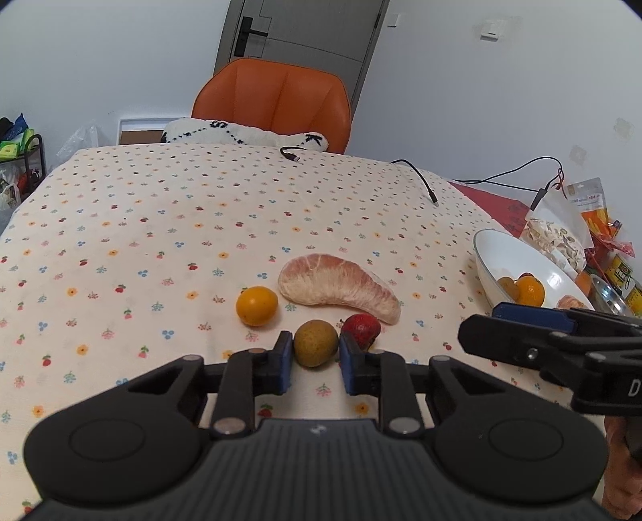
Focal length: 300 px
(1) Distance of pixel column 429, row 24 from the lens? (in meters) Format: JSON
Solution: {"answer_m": 1.015}
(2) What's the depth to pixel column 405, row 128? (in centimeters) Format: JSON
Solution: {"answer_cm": 130.9}
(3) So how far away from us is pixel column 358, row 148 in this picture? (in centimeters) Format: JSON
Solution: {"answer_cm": 167.4}
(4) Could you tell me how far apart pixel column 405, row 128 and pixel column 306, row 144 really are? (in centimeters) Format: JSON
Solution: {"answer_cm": 79.6}
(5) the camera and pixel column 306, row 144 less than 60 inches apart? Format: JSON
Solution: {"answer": true}
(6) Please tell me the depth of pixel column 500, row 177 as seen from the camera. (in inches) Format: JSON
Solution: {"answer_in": 35.2}
